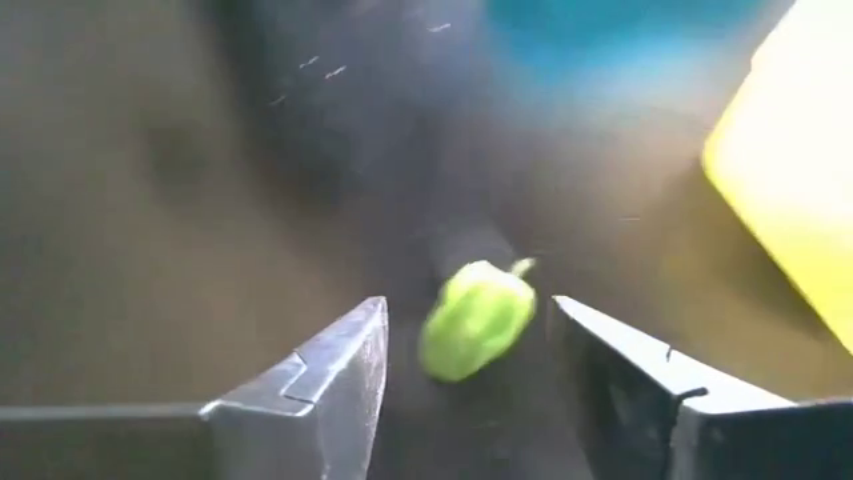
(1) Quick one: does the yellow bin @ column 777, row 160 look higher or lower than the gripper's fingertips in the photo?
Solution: higher
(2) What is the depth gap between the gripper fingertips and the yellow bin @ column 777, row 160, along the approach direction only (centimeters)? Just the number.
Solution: 5.4
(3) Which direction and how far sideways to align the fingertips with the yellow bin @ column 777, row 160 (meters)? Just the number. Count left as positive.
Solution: -0.109
